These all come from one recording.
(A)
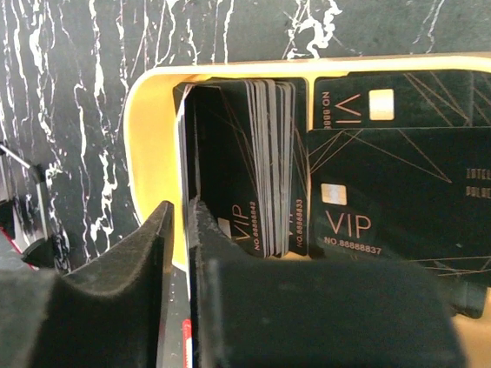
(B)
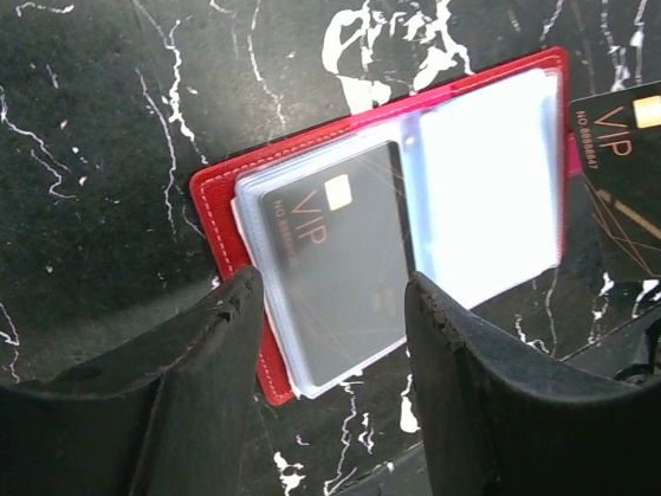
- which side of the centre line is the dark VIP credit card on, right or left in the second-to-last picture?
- Right
